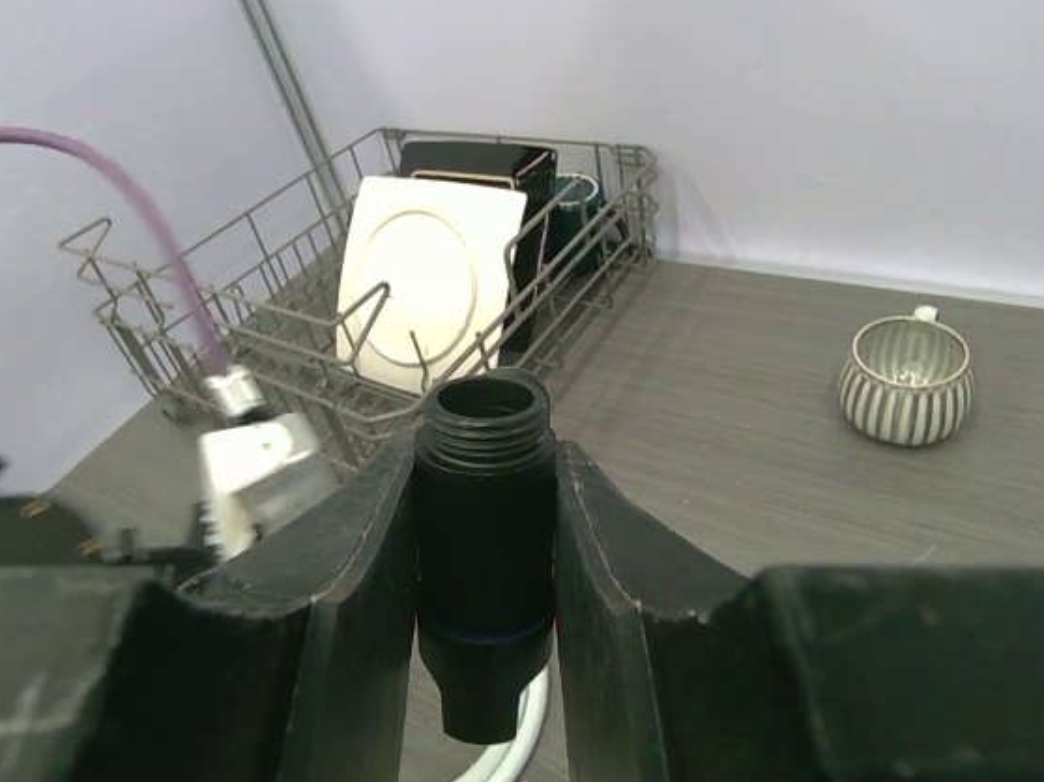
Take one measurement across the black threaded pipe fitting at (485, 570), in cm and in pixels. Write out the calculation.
True size ≈ 6.7 cm
Endpoints: (485, 373), (485, 743)
Apparent size = 743 - 373 = 370 px
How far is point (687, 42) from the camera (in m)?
0.74
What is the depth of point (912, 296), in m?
0.74
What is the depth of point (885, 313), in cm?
72.9
